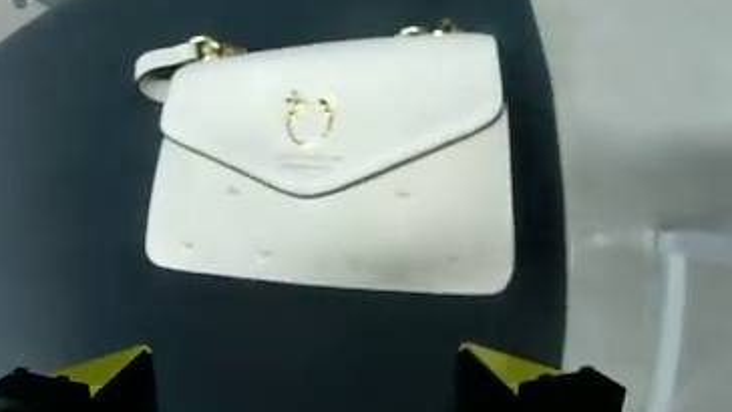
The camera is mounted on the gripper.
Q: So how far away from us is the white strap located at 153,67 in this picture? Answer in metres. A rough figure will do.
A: Roughly 0.27 m.
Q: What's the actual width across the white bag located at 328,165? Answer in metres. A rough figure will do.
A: Roughly 0.12 m.
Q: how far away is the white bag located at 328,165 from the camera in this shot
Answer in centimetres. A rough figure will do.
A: Roughly 20 cm.
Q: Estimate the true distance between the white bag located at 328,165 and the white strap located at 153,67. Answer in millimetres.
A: Roughly 150 mm.
